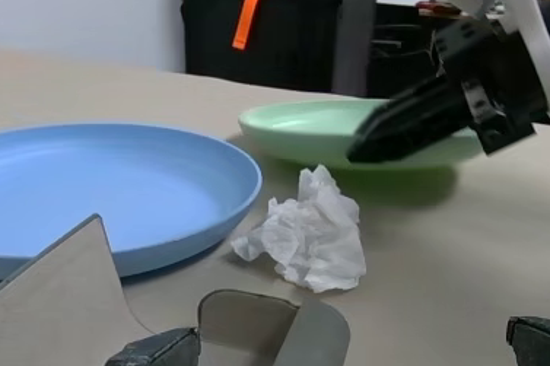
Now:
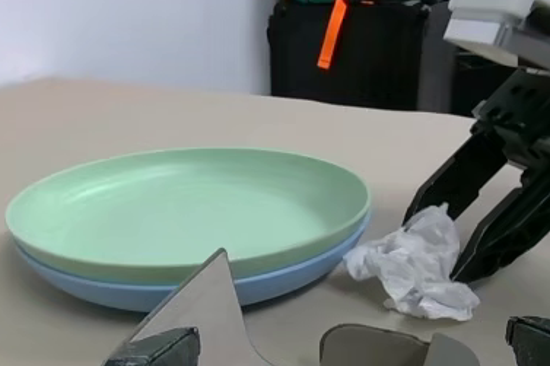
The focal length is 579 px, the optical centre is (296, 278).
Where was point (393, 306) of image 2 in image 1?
[280, 273]
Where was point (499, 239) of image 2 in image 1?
moved
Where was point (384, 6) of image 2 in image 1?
out of view
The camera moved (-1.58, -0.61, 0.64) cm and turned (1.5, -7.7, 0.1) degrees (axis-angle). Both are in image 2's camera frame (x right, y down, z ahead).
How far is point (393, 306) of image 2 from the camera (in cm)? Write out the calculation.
Match in image 1: (280, 273)
Lens distortion: small
Corrected for the turn = (280, 273) rotated by (-1.5, 7.7, -0.1) degrees = (358, 288)
Disparity in x = 358 - 393 = -35 px
Pixels from centre = 358 - 296 = 62 px
Depth = (focal length · move right - pixels from centre · move ahead) / disparity = (579 · (-1.58) - 62 · 0.64) / (-35) = (-914.82 - 39.68) / (-35) = -954.5 / (-35) = 27.3 cm
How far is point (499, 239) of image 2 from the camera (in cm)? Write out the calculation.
Match in image 1: it moved, so can't triangulate
Estimated depth ≈ 26.0 cm
